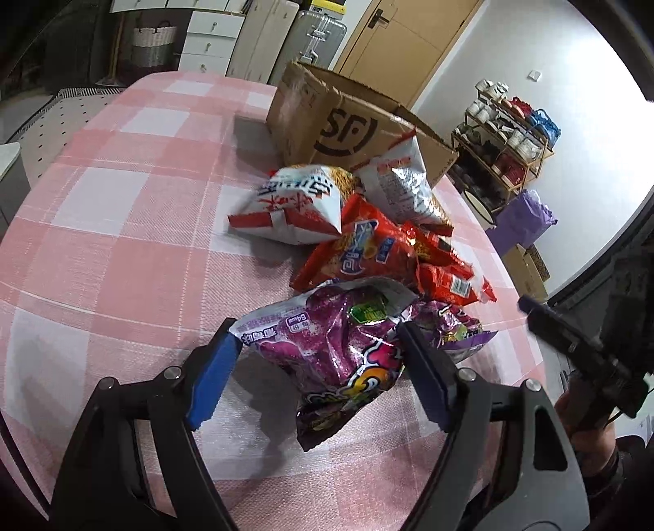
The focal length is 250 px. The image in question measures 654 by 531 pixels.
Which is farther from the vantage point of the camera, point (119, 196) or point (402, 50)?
point (402, 50)

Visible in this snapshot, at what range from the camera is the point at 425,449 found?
140 mm

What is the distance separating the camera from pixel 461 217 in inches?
16.30

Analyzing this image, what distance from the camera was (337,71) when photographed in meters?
1.799

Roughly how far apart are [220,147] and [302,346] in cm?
24.6

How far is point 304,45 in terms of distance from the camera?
120.2 cm

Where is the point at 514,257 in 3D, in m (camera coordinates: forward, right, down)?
(1.067, 1.060, 0.004)

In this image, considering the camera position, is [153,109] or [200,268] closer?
[200,268]

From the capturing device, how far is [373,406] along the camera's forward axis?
5.96 inches

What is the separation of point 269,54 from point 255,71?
155 mm

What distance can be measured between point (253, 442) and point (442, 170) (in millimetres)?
342

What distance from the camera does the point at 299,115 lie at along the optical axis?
22.8 centimetres

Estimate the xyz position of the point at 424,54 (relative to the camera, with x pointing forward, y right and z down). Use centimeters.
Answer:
(168.8, 101.4, -195.2)

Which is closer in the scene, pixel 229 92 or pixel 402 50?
pixel 229 92

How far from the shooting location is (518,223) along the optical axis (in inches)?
43.52

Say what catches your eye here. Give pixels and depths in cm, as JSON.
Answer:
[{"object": "shoe rack", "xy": [502, 138], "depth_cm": 114.3}, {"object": "open cardboard box", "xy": [348, 122], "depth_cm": 20.8}, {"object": "purple snack bag", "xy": [327, 343], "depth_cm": 9.5}, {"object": "pink checked tablecloth", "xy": [122, 253], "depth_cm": 13.9}]

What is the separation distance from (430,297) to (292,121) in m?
0.218

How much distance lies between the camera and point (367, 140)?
229 mm
